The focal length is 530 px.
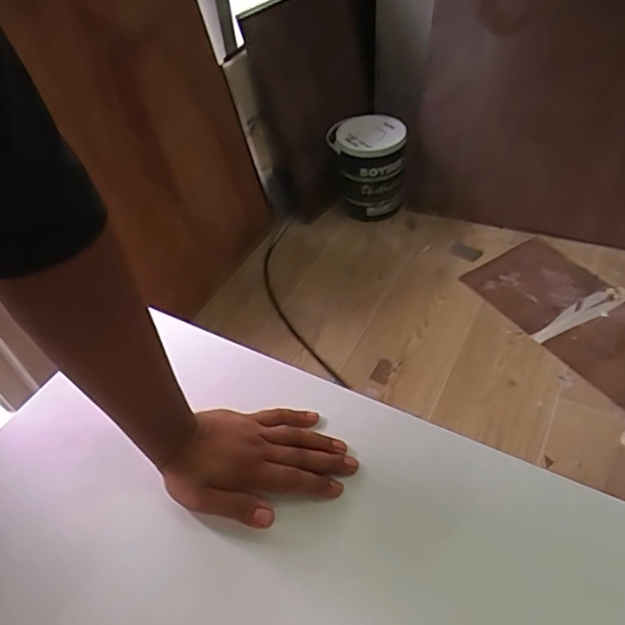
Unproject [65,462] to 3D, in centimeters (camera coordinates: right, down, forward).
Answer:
(-24.7, 15.0, 52.7)

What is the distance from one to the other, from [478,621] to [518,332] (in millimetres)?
788

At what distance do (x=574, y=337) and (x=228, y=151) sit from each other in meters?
0.875

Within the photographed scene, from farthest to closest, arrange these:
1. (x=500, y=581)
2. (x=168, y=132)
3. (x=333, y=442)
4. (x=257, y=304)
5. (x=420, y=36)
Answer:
(x=420, y=36) → (x=257, y=304) → (x=168, y=132) → (x=333, y=442) → (x=500, y=581)

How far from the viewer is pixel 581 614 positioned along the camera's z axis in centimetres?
38.1

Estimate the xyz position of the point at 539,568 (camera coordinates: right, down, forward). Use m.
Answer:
(0.177, 0.200, 0.411)

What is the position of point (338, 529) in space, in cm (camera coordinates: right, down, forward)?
(2.3, 19.0, 46.2)

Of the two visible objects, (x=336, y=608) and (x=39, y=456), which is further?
(x=39, y=456)

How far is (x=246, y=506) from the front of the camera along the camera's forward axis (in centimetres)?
44.9

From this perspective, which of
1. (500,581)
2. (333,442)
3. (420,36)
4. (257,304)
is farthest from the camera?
(420,36)

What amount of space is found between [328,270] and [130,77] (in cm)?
62.3

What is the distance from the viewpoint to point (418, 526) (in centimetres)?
45.6

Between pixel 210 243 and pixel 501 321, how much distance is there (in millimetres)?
658

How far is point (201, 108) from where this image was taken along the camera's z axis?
3.796ft

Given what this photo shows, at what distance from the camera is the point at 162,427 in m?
0.457

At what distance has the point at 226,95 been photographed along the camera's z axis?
4.032 ft

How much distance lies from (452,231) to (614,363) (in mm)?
537

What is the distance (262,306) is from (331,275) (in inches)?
8.78

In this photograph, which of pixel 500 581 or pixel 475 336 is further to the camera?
pixel 475 336

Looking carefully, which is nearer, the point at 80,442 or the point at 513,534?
the point at 513,534

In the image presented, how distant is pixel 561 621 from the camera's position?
1.256 ft

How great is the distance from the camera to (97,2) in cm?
90.5

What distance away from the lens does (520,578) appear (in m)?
0.410
